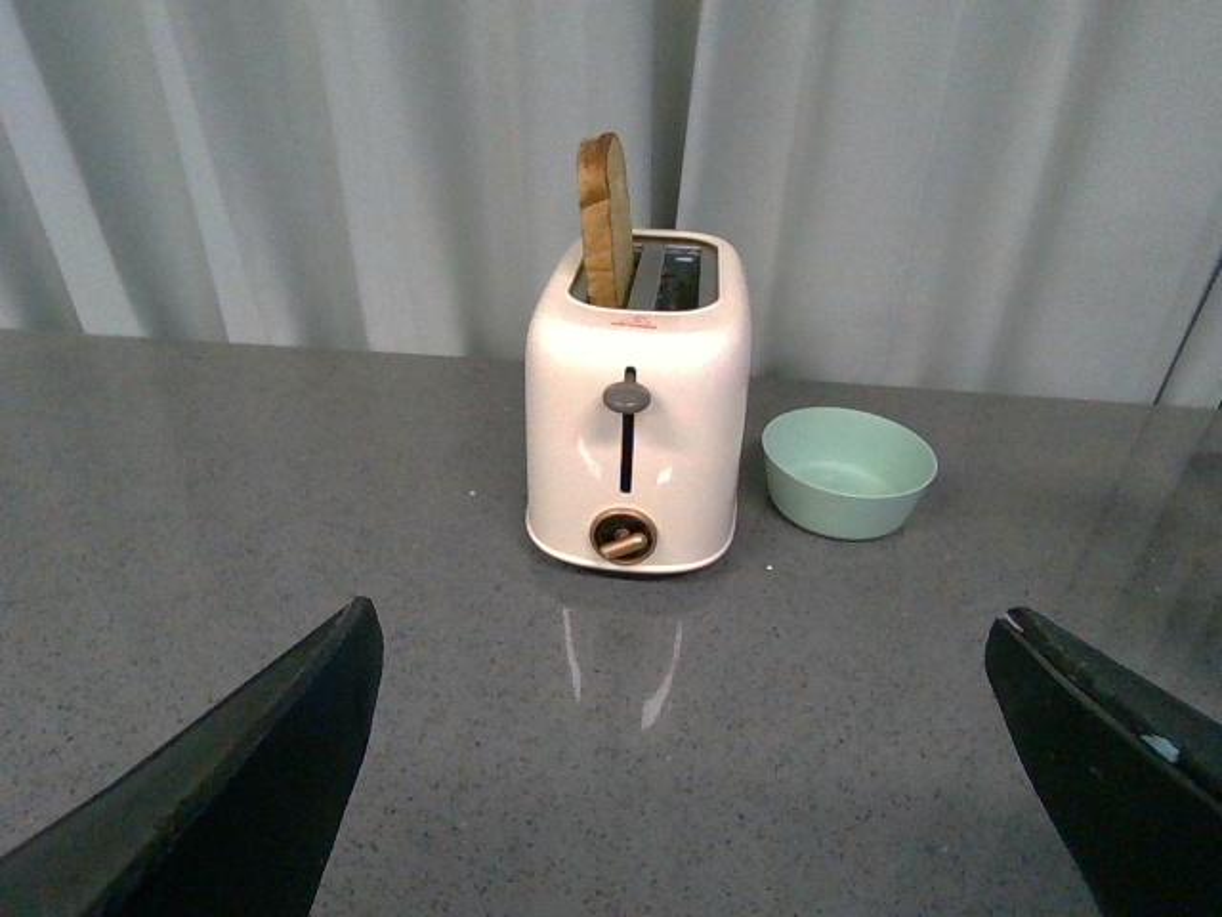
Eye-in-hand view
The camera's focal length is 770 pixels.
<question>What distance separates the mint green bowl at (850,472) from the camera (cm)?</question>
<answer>Roughly 58.5 cm.</answer>
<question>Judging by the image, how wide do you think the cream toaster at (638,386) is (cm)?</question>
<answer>I'd put it at 12.2 cm.</answer>
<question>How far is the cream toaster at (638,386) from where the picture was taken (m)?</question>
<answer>0.385 m from the camera.</answer>
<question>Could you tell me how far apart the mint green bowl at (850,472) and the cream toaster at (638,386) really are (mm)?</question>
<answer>Looks like 266 mm.</answer>
